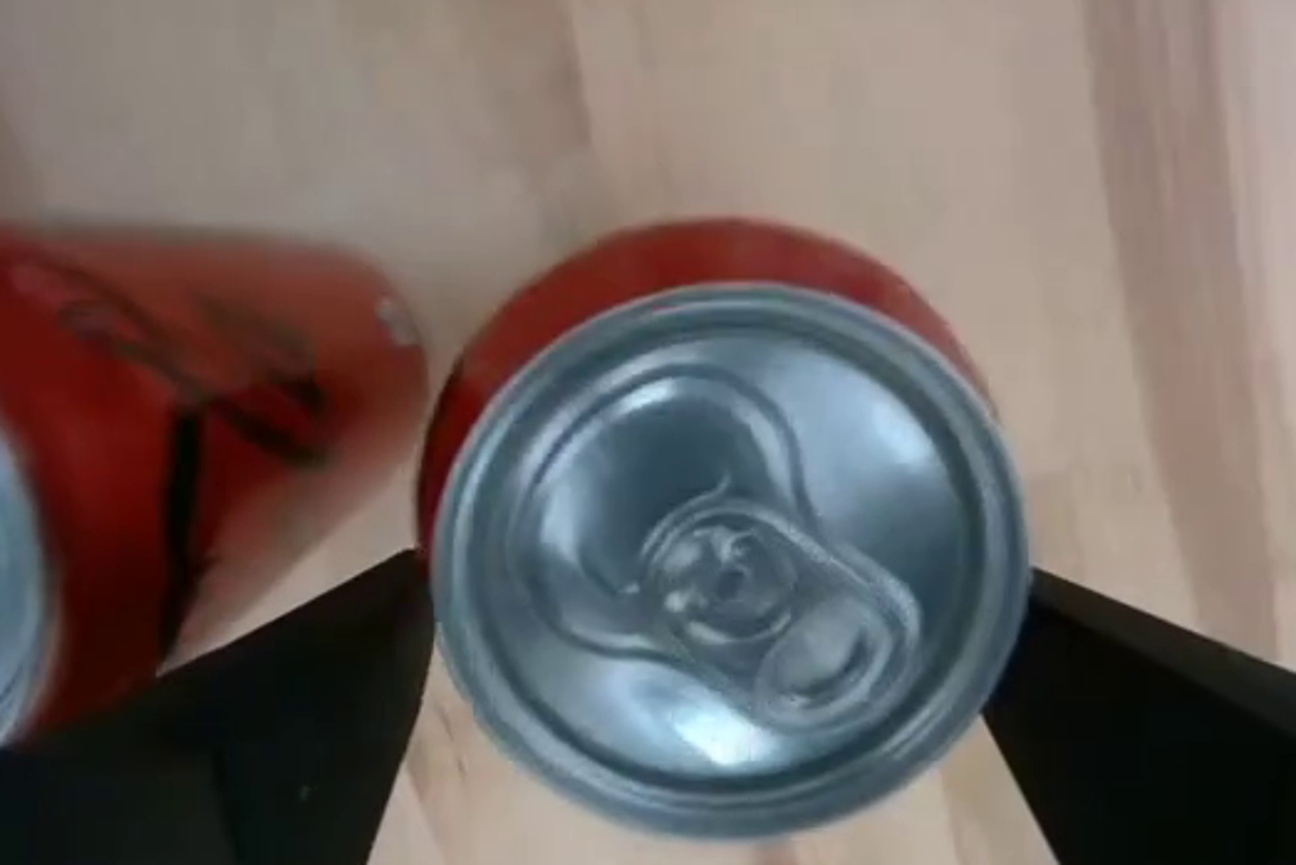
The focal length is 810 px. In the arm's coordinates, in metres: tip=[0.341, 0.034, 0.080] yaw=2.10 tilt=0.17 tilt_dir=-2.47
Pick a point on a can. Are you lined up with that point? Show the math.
Can: at (722, 534)
Where the gripper would land: (703, 575)
Gap right in the picture: about 0.000 m
Gap up in the picture: about 0.014 m
Picture right, in the arm's axes = (cos(yaw), sin(yaw)) = (cos(2.10), sin(2.10)) = (-0.505, 0.863)
Picture up, in the arm's axes = (-sin(yaw), cos(yaw)) = (-0.863, -0.505)
Move = gap right * picture right + gap up * picture up = 0.000 * (-0.505, 0.863) + 0.014 * (-0.863, -0.505) = (-0.012, -0.007) m
Target = tip + move = (0.341, 0.034) + (-0.012, -0.007) = (0.329, 0.027) m
Distance to move = sqrt((-0.012)^2 + (-0.007)^2) = 0.014 m
Lined up (within 0.02 m)? 0.014 < 0.02, so yes
